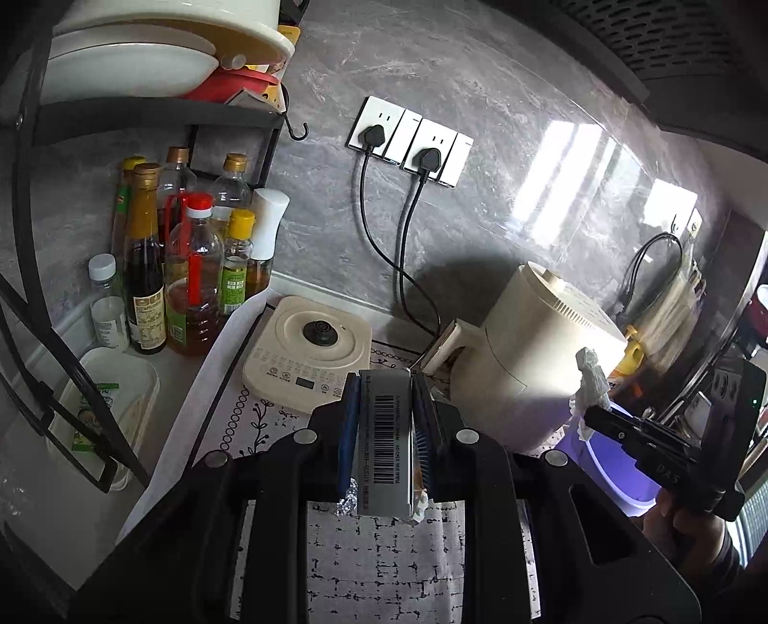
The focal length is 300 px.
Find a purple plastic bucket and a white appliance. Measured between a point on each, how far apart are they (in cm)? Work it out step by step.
Purple plastic bucket: pixel (604, 453), depth ≈ 33.5 cm
White appliance: pixel (307, 347), depth ≈ 42.6 cm
Difference across the image ≈ 50.3 cm
Depth difference = 42.6 − 33.5 = 9.1 cm
Distance = √(difference across the image² + depth difference²) = √(50.3² + 9.1²) = 51.1 cm
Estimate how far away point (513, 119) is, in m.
0.369
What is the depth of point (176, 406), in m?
0.281
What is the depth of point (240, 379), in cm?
35.8
